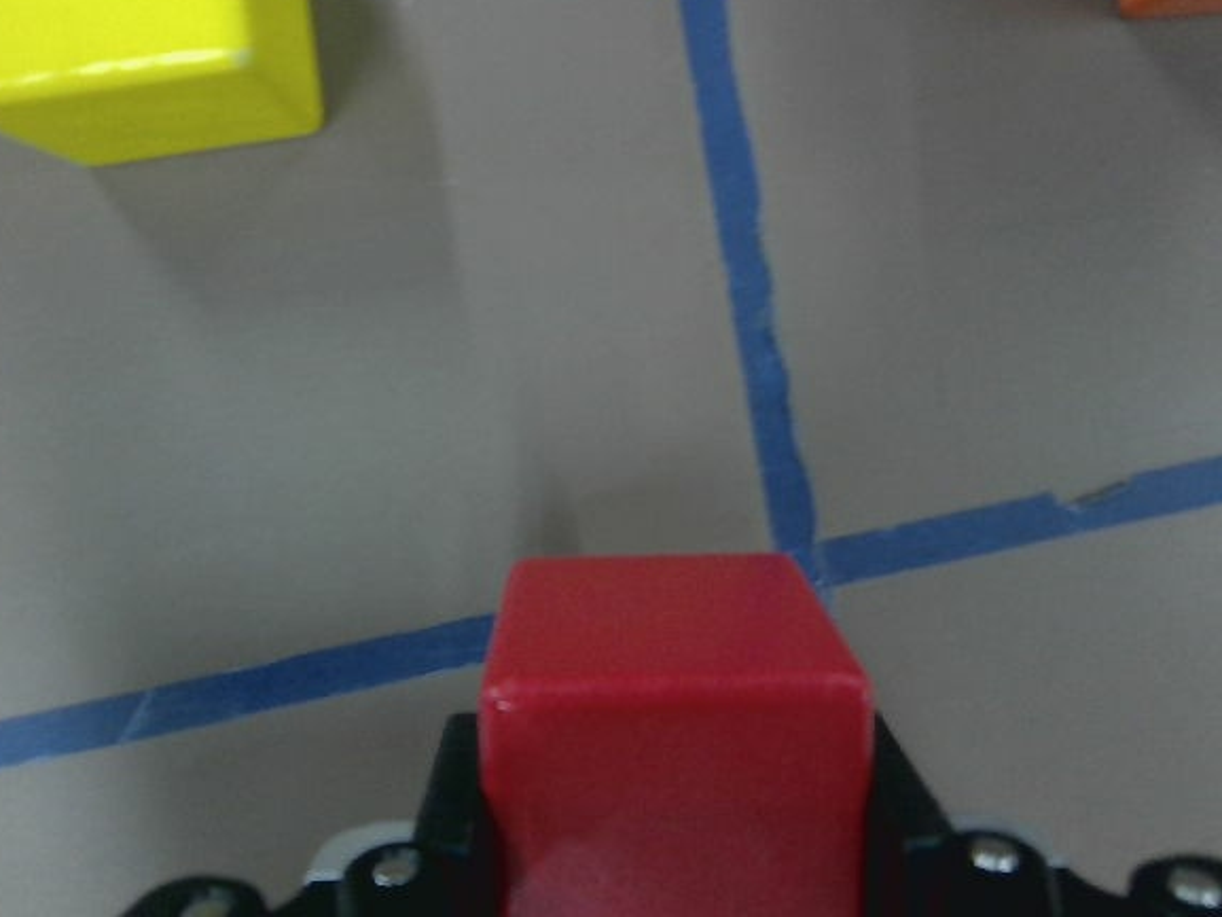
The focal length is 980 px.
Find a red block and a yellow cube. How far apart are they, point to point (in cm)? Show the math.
Red block: at (678, 721), depth ≈ 12.8 cm
Yellow cube: at (104, 32), depth ≈ 14.6 cm
Gap in the image plane ≈ 12.8 cm
Depth gap = 14.6 - 12.8 = 1.8 cm
Distance = √(gap in the image plane² + depth gap²) = √(12.8² + 1.8²) = 12.9 cm
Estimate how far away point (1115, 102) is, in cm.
19.9
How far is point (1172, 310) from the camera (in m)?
0.202
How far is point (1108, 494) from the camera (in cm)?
20.4
